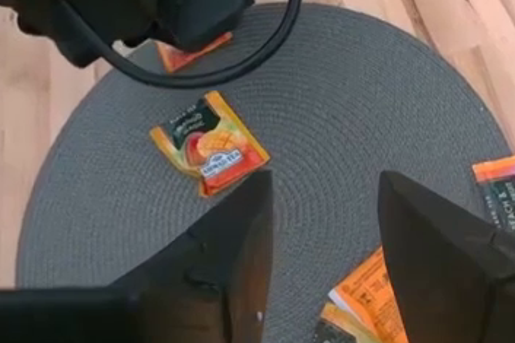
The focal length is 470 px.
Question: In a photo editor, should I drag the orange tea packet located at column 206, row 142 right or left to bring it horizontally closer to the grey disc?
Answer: right

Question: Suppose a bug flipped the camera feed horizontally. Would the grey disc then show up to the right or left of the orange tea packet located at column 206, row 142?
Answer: left

